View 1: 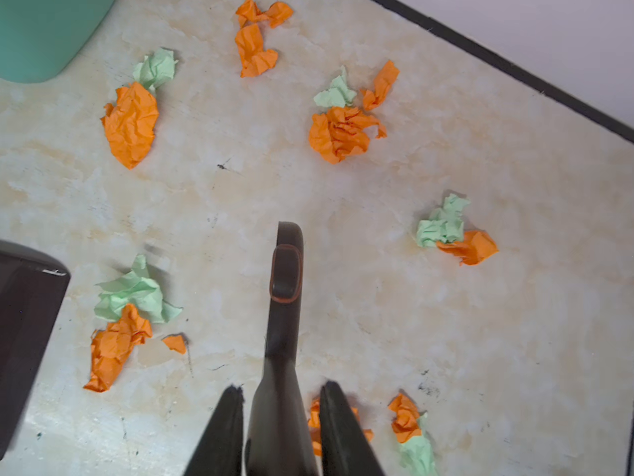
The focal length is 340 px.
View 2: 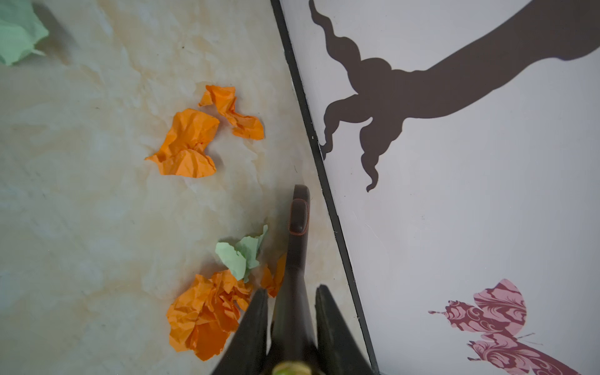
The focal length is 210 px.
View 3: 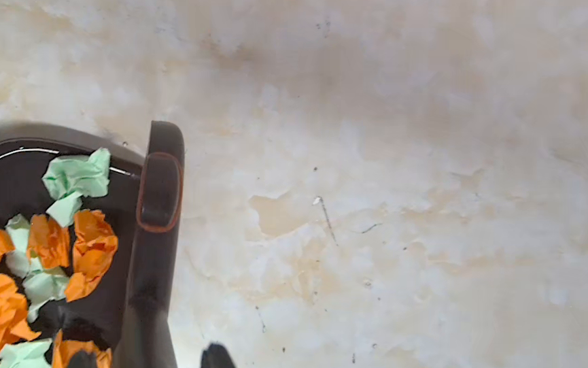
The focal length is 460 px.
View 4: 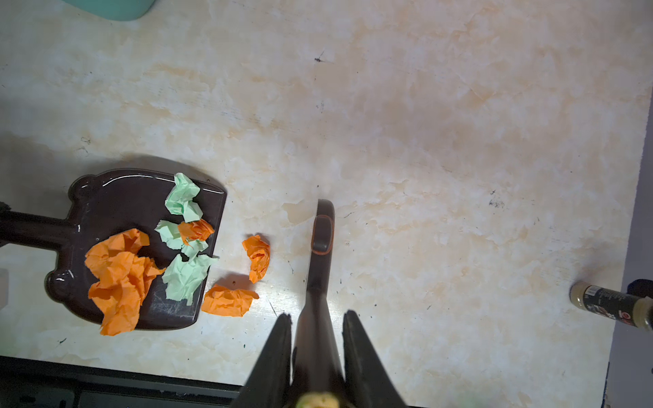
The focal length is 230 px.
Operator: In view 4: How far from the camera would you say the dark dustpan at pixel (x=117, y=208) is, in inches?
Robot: 10.1 in
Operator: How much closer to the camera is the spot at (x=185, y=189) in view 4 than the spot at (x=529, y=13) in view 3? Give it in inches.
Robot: 6.1 in
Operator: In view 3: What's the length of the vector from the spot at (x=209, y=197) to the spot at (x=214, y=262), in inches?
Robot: 1.7 in
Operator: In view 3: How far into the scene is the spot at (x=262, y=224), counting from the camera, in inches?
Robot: 13.5 in
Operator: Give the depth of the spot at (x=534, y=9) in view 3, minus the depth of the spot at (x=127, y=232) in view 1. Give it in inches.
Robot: 3.3 in
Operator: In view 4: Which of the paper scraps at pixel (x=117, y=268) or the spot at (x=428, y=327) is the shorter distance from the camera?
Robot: the paper scraps at pixel (x=117, y=268)
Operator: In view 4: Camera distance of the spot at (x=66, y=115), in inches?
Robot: 10.5 in
